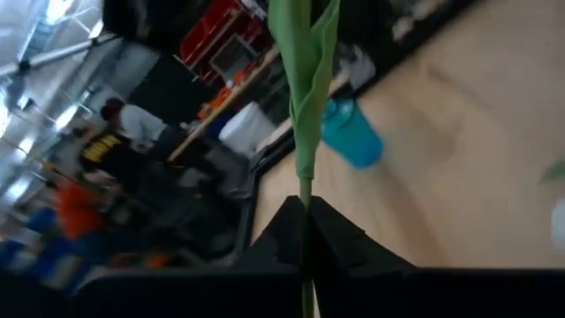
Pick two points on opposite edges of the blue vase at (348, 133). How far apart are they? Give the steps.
Actual size ≈ 5.8 cm
Edge pixels: (329, 146), (367, 121)
Size in the image = sqrt((367 - 329)^2 + (146 - 121)^2) = 45 px
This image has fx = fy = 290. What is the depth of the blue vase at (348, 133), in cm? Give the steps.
Distance from the camera = focal length * actual size / size in the image = 290 * 5.8 / 45 = 37.4 cm
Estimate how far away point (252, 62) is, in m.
2.75
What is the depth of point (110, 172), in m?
2.81
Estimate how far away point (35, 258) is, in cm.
401.7
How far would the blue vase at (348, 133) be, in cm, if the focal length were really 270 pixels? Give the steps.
Distance from the camera = focal length * actual size / size in the image = 270 * 5.8 / 45 = 34.8 cm
